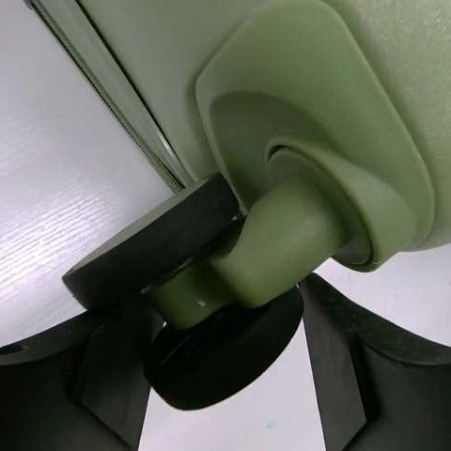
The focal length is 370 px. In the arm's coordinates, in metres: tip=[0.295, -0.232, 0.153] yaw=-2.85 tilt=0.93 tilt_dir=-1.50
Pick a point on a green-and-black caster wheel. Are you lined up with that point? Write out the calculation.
Green-and-black caster wheel: at (226, 352)
Where the gripper would land, going straight down: (228, 266)
Gap right in the picture ≈ -0.010 m
Gap up in the picture ≈ -0.021 m
Picture right, in the arm's axes = (cos(yaw), sin(yaw)) = (cos(-2.85), sin(-2.85)) = (-0.958, -0.287)
Picture up, in the arm's axes = (-sin(yaw), cos(yaw)) = (0.287, -0.958)
Move = gap right * picture right + gap up * picture up = -0.010 * (-0.958, -0.287) + (-0.021) * (0.287, -0.958) = (0.004, 0.023) m
Target = tip + move = (0.295, -0.232) + (0.004, 0.023) = (0.299, -0.209) m
Length of the move = sqrt(0.004^2 + 0.023^2) = 0.023 m
Lined up (within 0.02 m)? 0.023 >= 0.02, so no
